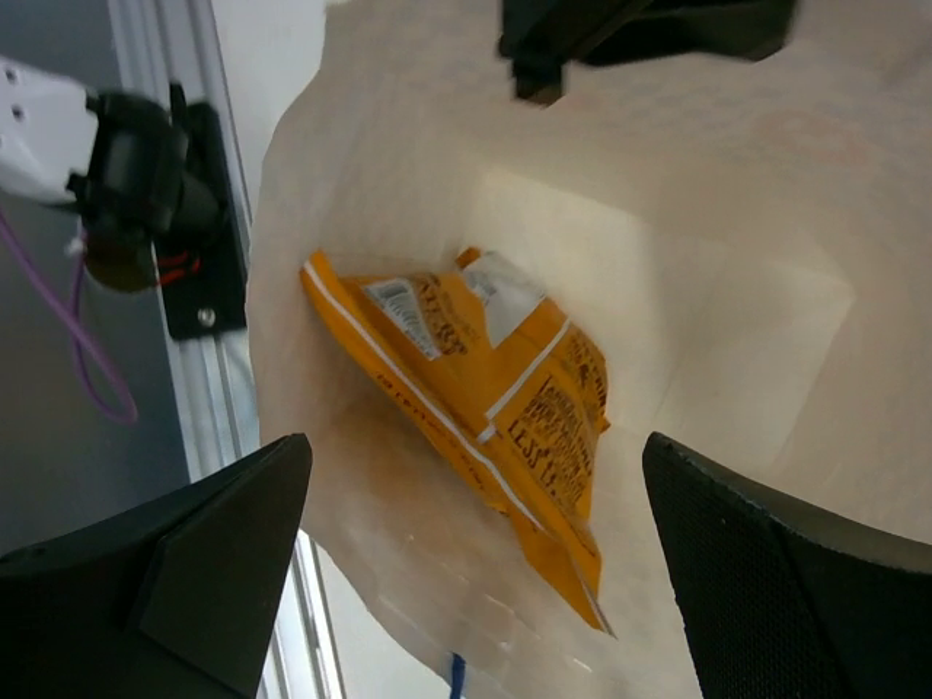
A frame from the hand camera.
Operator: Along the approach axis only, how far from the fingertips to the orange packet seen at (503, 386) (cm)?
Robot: 8.0 centimetres
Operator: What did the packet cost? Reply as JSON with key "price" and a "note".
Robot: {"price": null, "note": "can't tell from the photo"}
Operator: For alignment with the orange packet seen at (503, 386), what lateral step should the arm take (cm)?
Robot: 1.3 centimetres right
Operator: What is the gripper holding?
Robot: Nothing, its jaws are open.
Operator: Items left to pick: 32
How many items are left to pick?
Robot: 32 items
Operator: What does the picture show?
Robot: An orange packet with printed text lies in a pale, translucent bag or container, with dark gripper jaws open in front of it.
